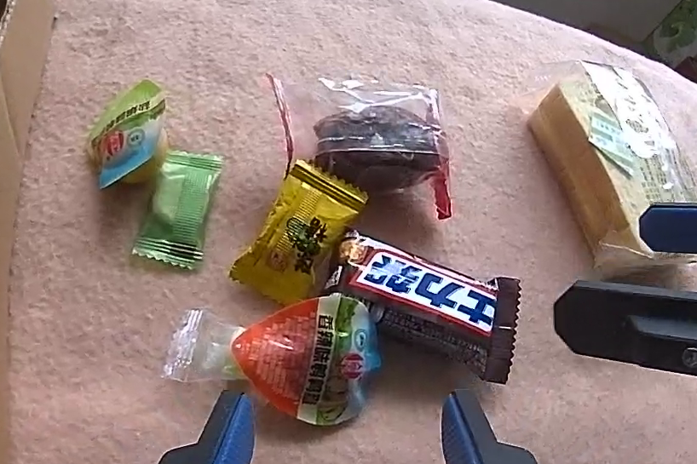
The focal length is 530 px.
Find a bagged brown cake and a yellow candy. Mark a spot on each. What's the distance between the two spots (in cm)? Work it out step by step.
Bagged brown cake: pixel (378, 141), depth ~ 18.2 cm
Yellow candy: pixel (299, 231), depth ~ 17.4 cm
Difference in the image plane ~ 4.2 cm
Depth difference = 18.2 - 17.4 = 0.8 cm
Total distance = sqrt(difference in the image plane**2 + depth difference**2) = sqrt(4.2**2 + 0.8**2) = 4.3 cm
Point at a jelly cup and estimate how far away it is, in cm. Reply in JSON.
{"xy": [127, 135], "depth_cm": 16.5}
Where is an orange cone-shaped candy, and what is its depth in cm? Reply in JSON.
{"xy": [306, 363], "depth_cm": 15.7}
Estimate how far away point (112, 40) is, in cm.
20.1
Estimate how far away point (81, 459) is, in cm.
13.8
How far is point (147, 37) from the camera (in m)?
0.207
